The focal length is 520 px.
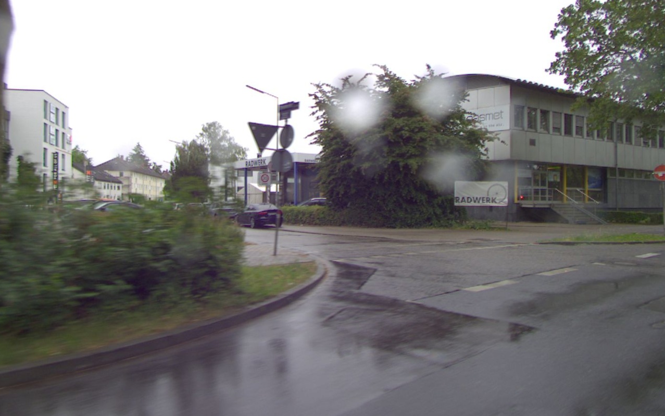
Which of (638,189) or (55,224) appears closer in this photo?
(55,224)

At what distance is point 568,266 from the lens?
1173 centimetres

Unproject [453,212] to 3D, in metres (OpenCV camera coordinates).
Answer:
(6.16, 0.21, 27.65)

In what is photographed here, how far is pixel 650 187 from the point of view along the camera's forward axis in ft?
155

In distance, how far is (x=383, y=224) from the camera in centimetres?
2780

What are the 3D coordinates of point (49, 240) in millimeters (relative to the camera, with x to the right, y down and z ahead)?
(-3264, 362, 5634)

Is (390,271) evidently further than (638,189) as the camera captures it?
No

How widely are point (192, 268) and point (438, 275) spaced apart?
519 centimetres

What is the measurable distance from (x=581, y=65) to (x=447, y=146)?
7.72m

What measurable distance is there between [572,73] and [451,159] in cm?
954

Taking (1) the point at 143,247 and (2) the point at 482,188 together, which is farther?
(2) the point at 482,188

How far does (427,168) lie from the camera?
1054 inches

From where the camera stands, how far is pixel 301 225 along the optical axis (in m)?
29.6

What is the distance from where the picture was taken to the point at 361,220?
93.2 ft

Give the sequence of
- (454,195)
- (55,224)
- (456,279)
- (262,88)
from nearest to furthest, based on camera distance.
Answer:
1. (55,224)
2. (456,279)
3. (454,195)
4. (262,88)

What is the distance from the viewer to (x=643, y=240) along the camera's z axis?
64.3 feet

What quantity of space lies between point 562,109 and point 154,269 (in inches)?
1461

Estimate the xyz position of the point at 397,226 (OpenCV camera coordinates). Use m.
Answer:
(3.27, 0.90, 27.47)

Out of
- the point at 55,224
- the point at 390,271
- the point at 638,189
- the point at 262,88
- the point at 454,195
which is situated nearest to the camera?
the point at 55,224

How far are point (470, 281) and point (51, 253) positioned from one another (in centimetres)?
670

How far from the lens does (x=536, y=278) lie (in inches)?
388

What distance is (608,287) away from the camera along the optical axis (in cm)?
912

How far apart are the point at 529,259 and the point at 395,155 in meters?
13.8
